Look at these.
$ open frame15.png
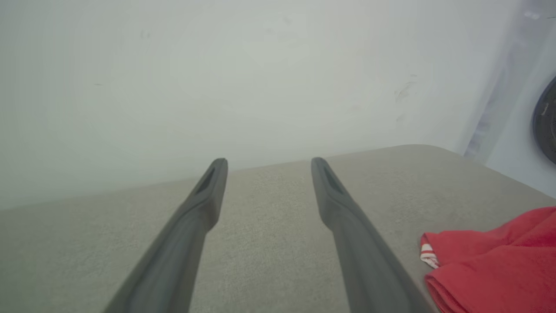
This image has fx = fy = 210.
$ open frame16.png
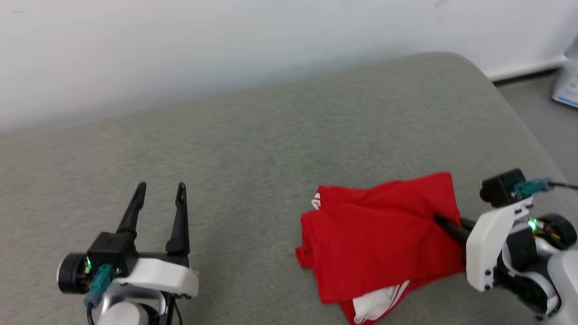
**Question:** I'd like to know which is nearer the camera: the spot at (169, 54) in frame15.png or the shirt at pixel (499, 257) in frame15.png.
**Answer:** The shirt at pixel (499, 257) in frame15.png

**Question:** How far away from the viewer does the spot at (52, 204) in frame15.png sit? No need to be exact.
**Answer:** Roughly 33 centimetres

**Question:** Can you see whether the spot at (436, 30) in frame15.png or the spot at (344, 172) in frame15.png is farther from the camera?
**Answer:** The spot at (436, 30) in frame15.png

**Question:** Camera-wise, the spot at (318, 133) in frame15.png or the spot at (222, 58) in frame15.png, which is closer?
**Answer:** The spot at (222, 58) in frame15.png

